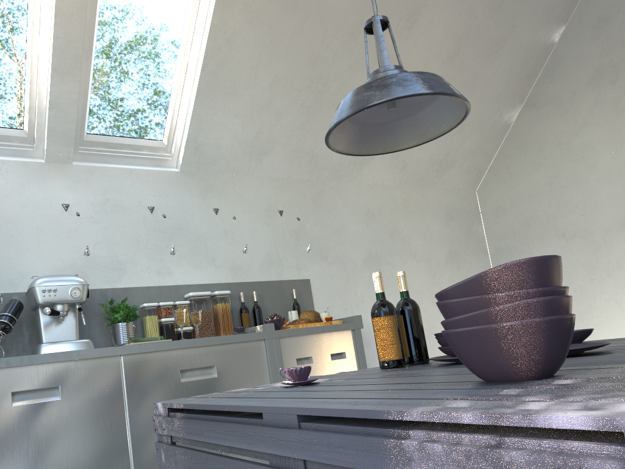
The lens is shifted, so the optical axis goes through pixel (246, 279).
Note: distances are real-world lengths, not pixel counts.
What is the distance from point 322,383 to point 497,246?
187 inches

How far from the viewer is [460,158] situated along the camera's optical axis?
537cm

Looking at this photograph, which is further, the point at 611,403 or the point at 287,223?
the point at 287,223

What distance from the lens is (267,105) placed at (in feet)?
13.4

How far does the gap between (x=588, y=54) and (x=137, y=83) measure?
13.1ft

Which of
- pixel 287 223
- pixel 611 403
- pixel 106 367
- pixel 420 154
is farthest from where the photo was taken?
pixel 420 154

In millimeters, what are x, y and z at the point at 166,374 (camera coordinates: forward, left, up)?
(3164, 478, -557)

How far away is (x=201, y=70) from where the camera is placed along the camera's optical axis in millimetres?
3686

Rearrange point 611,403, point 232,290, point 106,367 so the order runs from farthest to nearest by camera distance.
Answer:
point 232,290
point 106,367
point 611,403

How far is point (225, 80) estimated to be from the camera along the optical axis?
380cm

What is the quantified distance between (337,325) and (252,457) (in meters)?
2.73

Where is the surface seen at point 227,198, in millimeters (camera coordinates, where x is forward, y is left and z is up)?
(4249, 141, 652)

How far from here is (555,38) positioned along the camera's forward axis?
493cm

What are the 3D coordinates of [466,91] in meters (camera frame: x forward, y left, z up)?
(4.86, -2.02, 1.71)

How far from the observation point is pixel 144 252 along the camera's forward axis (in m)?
3.82

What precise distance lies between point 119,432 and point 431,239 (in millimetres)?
3683

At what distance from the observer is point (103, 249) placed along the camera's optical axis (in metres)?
3.68

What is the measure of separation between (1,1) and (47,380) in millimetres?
2202

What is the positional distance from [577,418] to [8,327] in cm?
293

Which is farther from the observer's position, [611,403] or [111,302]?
[111,302]

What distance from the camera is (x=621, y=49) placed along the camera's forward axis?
4517 millimetres

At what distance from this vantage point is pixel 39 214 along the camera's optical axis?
3.52 meters

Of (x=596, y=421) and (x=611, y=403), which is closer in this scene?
(x=596, y=421)
